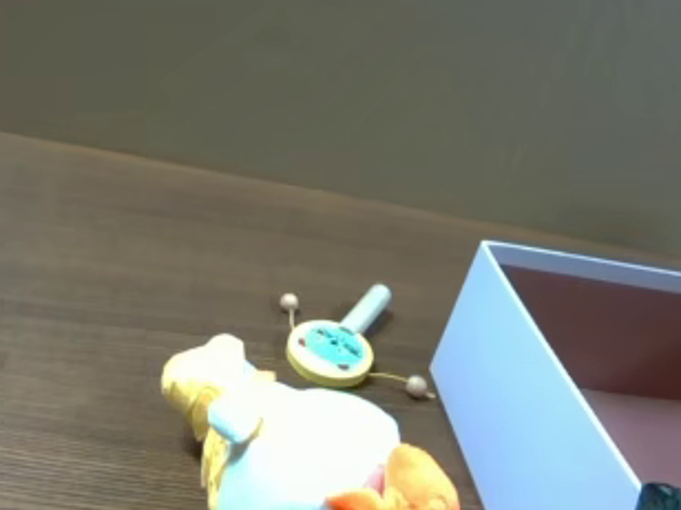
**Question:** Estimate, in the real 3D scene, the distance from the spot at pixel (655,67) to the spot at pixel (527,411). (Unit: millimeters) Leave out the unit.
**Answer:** 400

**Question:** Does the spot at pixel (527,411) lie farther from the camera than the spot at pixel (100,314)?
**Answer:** No.

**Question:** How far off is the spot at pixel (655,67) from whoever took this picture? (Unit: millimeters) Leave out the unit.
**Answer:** 606

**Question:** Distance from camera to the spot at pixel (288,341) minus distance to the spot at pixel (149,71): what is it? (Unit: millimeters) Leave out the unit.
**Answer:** -153

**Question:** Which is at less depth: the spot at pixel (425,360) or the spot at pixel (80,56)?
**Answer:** spot at pixel (425,360)

